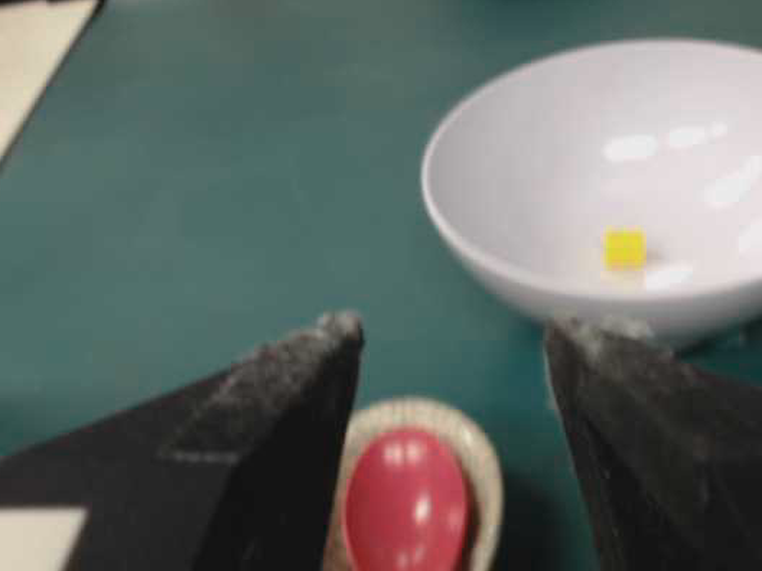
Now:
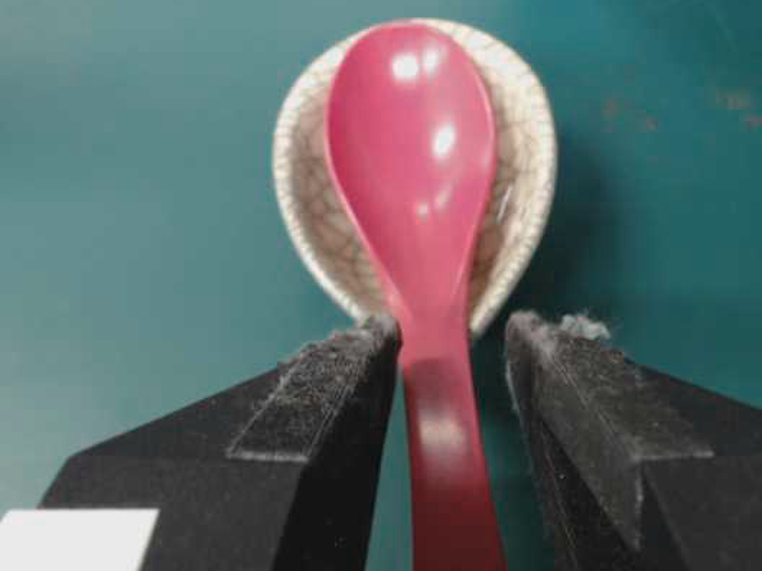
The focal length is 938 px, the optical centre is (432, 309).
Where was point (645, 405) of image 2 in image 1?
on the gripper
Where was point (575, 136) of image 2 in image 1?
[532, 484]
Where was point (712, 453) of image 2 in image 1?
on the gripper
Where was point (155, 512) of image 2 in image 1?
on the gripper
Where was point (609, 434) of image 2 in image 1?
on the gripper
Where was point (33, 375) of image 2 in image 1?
out of view
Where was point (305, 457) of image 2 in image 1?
on the gripper
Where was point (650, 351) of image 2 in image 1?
out of view
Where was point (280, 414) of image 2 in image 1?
on the gripper
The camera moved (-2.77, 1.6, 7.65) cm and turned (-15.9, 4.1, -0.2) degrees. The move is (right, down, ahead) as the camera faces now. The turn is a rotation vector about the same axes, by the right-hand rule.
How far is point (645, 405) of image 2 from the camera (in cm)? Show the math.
Same point in image 1: it moves with the camera, so can't triangulate
Depth by eye ≈ 11.9 cm
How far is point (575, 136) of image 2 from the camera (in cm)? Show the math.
Same point in image 1: (532, 484)
Lens distortion: small
With the camera's turn undone = (532, 484) rotated by (15.9, -4.1, 0.2) degrees = (463, 221)
Parallax in x = 463 − 575 = -112 px
Pixels from centre = 463 − 432 = 31 px
Depth = (focal length × move right − pixels from centre × move ahead) / parallax = (938 × (-2.77) − 31 × 7.65) / (-112) = (-2598.26 − 237.15) / (-112) = -2835.41 / (-112) = 25.3 cm
